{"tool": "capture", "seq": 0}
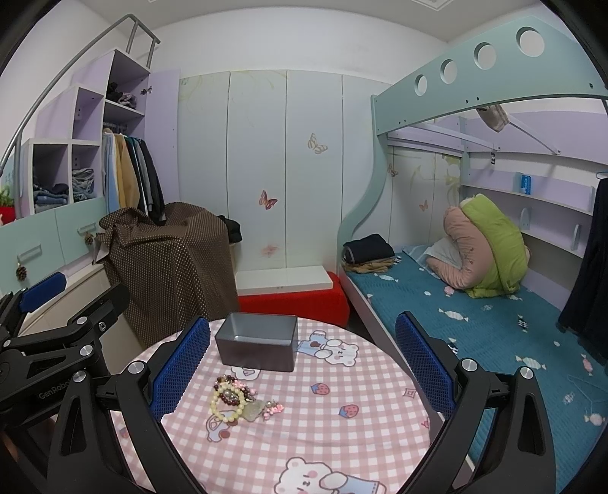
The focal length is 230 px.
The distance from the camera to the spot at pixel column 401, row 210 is 1.71 meters.
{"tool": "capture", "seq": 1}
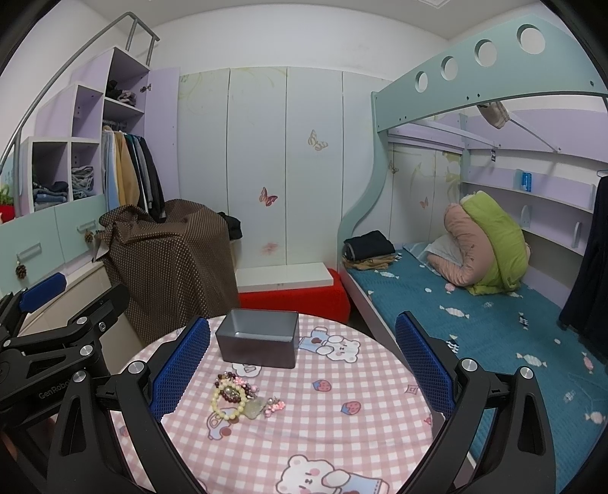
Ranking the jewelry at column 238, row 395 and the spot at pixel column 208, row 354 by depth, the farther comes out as the spot at pixel column 208, row 354.
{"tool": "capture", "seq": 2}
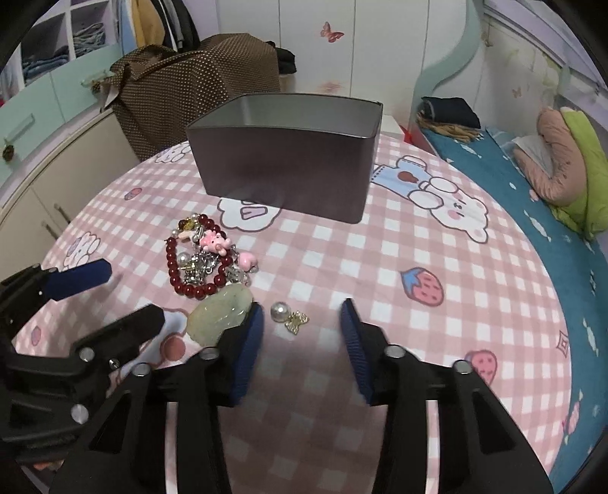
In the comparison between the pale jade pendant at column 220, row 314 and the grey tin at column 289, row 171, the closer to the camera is the pale jade pendant.
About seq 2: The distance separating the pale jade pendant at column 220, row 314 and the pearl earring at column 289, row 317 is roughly 0.04 meters.
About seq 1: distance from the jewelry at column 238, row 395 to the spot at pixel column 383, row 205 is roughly 1.66 meters
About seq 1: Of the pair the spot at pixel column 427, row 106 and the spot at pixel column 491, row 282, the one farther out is the spot at pixel column 491, row 282.
